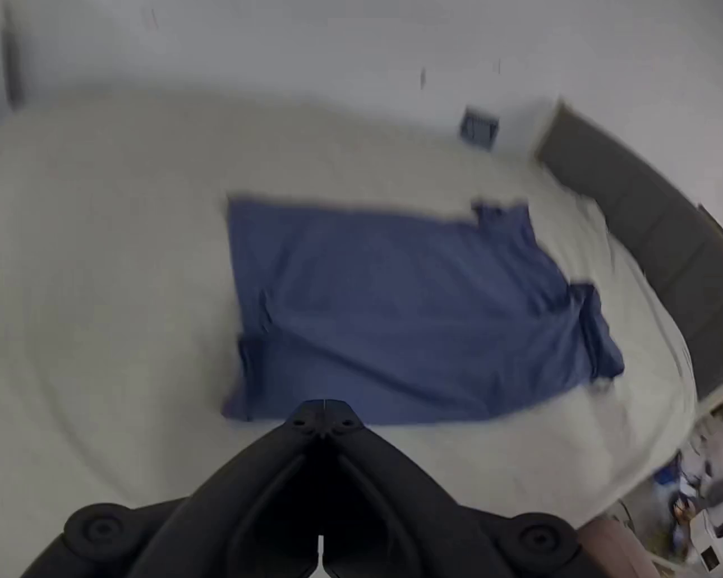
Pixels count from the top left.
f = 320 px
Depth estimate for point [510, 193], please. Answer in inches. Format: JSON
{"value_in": 30.4}
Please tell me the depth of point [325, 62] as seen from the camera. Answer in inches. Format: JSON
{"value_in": 34.4}
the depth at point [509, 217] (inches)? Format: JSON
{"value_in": 22.7}
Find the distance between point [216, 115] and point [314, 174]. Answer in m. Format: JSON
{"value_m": 0.339}
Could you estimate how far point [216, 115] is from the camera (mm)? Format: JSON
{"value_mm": 624}
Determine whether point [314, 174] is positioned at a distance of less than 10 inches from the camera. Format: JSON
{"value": false}
